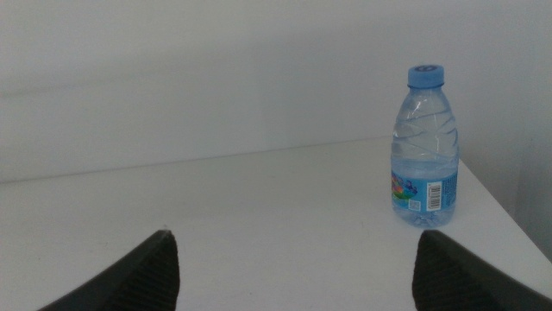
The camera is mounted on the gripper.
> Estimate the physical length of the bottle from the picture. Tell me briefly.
Judging from the image, the bottle is about 0.164 m long.
